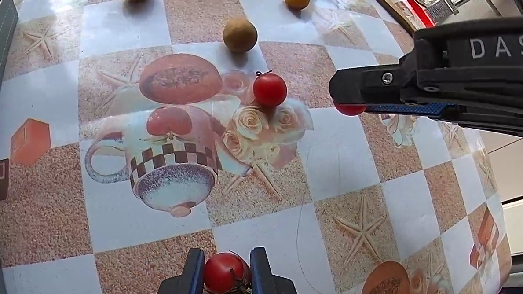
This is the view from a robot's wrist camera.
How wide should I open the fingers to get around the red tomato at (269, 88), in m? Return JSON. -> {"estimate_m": 0.022}
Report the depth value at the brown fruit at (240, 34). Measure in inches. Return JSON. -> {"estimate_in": 6.4}
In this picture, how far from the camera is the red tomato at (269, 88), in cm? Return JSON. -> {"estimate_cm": 15.9}
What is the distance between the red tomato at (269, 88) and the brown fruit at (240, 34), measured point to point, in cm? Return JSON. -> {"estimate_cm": 4.4}
